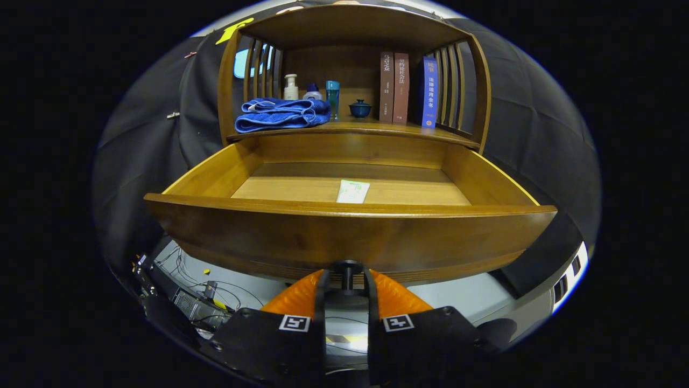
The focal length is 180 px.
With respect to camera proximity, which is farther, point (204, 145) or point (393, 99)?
point (204, 145)

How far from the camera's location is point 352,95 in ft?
1.770

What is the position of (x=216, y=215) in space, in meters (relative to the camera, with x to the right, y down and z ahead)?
(-0.112, 0.014, 0.118)

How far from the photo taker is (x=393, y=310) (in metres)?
0.078

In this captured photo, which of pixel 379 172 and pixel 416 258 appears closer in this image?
pixel 416 258

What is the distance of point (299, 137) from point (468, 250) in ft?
1.421

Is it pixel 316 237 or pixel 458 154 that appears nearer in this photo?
pixel 316 237

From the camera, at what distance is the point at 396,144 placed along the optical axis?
0.409 metres

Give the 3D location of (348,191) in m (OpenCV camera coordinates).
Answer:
(-0.001, -0.020, 0.325)

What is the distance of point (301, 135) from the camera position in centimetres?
40.3

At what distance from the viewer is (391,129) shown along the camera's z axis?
0.304m

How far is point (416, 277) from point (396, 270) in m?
0.028

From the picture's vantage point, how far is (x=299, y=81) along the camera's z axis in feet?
1.647

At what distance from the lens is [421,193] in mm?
340

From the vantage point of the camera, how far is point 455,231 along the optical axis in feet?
0.403

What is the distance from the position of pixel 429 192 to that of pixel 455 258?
0.230 meters

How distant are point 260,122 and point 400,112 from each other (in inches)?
14.65

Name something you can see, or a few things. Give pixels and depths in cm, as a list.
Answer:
- teal cup (332, 97): 44.5 cm
- white pump bottle (291, 87): 41.8 cm
- folded blue towel (283, 113): 29.0 cm
- wooden drawer (350, 231): 12.3 cm
- small blue lidded bowl (359, 109): 46.4 cm
